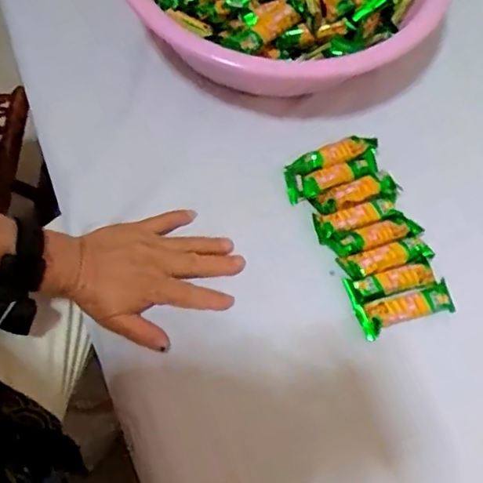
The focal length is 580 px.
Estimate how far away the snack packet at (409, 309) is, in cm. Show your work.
Edges: (358, 323), (448, 290)
Physical span ≈ 8.9 cm
Span in pixels = sqrt((448 - 358)^2 + (323 - 290)^2) = 96 px
Distance = focal length * physical span / span in pixels = 580 * 8.9 / 96 = 53.8 cm
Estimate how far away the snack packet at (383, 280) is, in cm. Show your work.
Edges: (348, 292), (433, 272)
Physical span ≈ 8.2 cm
Span in pixels = sqrt((433 - 348)^2 + (292 - 272)^2) = 87 px
Distance = focal length * physical span / span in pixels = 580 * 8.2 / 87 = 54.7 cm
